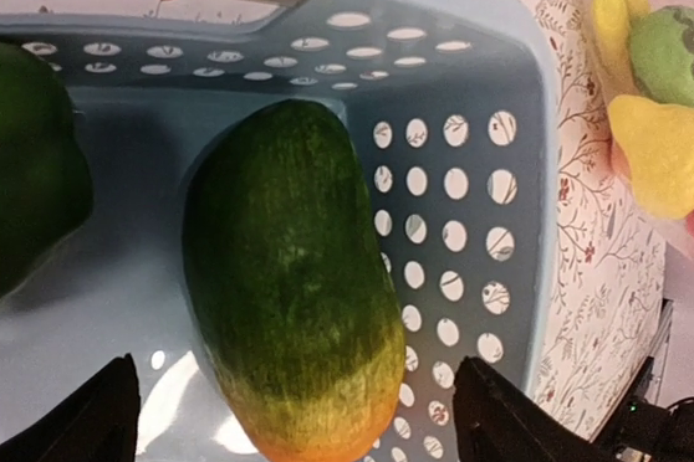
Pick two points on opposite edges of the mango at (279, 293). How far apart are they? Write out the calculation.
Real span ≈ 5.2 cm
Endpoints: (194, 317), (384, 266)
Span in pixels = √((384 − 194)² + (317 − 266)²) = 197 px
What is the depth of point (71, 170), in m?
0.074
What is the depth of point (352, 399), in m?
0.100
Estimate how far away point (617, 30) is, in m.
0.237
